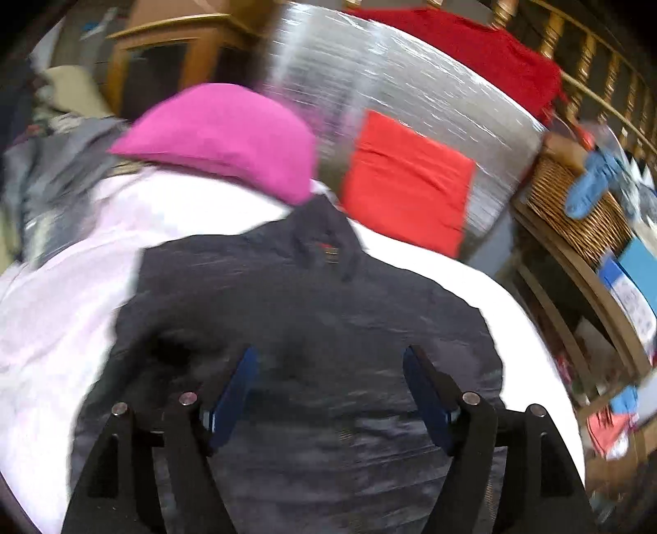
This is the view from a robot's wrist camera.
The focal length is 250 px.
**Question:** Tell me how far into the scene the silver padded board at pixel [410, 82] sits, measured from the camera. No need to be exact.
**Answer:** 56 cm.

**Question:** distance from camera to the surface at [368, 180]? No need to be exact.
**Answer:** 63 cm.

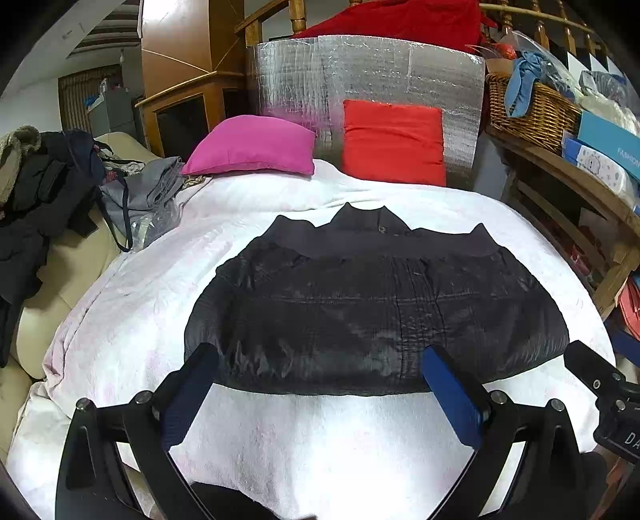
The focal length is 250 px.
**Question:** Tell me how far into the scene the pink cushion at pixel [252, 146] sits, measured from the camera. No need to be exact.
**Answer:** 59 cm.

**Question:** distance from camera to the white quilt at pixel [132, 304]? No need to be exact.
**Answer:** 38 cm.

